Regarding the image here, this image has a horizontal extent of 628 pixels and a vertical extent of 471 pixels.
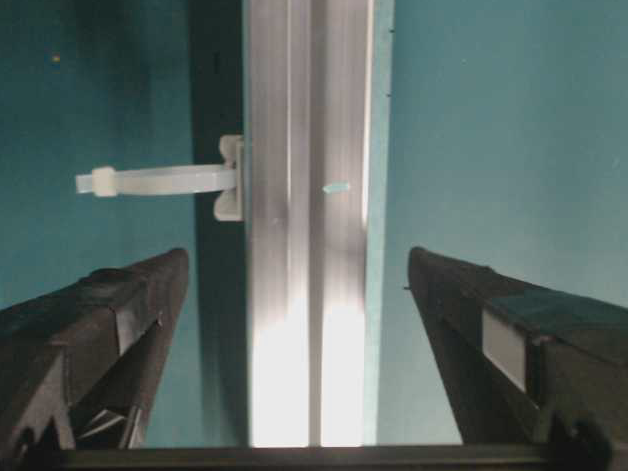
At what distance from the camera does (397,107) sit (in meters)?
0.21

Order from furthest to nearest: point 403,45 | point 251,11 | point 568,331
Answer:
1. point 403,45
2. point 251,11
3. point 568,331

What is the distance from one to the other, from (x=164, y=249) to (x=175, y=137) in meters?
0.04

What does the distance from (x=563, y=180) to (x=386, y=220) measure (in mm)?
61

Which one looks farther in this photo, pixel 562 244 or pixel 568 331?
pixel 562 244

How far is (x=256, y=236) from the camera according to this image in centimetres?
15.9

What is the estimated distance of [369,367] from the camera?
229mm

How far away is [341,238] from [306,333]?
2.7cm

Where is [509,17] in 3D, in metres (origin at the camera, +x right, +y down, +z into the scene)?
(0.062, -0.069, 0.201)

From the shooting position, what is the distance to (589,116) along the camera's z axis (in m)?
0.21

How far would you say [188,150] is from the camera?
0.21m

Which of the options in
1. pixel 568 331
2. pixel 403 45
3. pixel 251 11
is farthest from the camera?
pixel 403 45

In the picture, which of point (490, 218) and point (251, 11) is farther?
point (490, 218)

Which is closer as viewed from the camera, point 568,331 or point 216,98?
point 568,331

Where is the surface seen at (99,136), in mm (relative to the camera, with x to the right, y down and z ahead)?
(-71, -33, 210)

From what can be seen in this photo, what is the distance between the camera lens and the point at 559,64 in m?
0.20

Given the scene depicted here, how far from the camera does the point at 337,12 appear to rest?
0.477 ft

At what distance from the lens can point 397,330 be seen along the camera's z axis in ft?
0.75

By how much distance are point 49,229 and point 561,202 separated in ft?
0.57

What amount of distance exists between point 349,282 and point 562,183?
9.6 cm

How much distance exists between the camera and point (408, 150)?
0.698ft

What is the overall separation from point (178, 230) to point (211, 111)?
4.2 cm

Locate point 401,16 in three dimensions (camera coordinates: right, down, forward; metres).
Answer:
(0.028, -0.070, 0.202)
